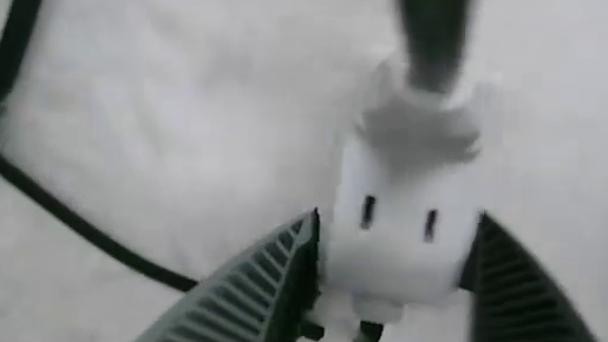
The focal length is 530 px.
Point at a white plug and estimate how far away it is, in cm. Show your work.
Location: (407, 205)
Opposite edges: (339, 182), (480, 211)
Apparent size = √((480 - 339)² + (211 - 182)²) = 144 px
Real size ≈ 3.0 cm
Distance from the camera = focal length × real size / apparent size = 530 × 3.0 / 144 = 11.0 cm
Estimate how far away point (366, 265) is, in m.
0.111
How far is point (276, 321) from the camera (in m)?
0.091
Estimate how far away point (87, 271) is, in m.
0.136
